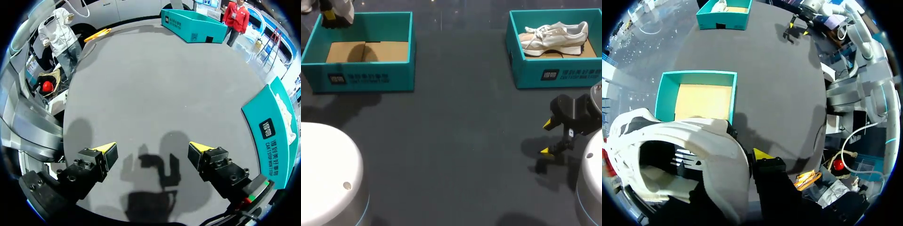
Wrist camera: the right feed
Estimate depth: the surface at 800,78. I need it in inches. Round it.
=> 21in.
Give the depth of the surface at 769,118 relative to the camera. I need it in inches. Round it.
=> 18in.
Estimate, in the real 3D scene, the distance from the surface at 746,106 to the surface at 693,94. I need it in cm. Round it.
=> 25cm.
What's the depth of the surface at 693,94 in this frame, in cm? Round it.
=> 39cm.
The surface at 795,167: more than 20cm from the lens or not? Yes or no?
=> Yes.
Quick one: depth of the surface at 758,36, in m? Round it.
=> 0.48m.
